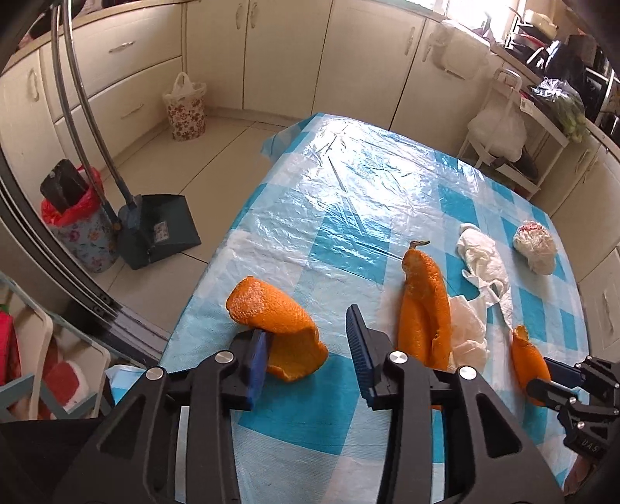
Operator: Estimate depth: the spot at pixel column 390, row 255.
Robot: about 174 mm
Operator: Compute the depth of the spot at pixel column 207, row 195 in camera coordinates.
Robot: about 785 mm
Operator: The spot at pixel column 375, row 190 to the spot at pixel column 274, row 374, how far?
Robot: about 181 mm
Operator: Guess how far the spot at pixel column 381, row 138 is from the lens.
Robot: about 285 mm
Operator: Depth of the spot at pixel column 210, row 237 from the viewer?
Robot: about 690 mm
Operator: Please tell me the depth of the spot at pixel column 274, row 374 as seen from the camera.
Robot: about 107 mm
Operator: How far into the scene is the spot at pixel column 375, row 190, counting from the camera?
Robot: about 217 mm
